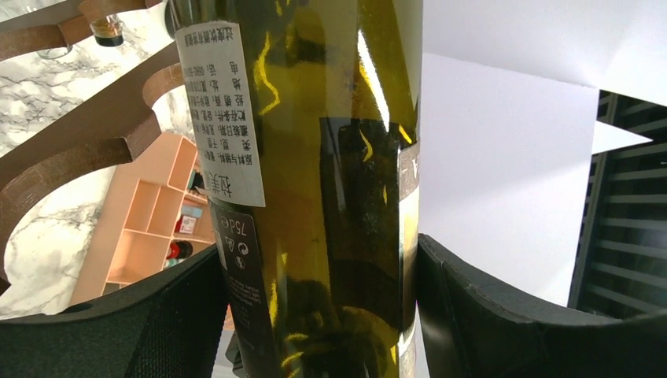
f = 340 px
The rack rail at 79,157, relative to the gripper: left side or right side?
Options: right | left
left

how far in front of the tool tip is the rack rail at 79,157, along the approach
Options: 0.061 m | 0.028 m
0.028 m

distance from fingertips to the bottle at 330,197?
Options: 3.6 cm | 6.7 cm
6.7 cm

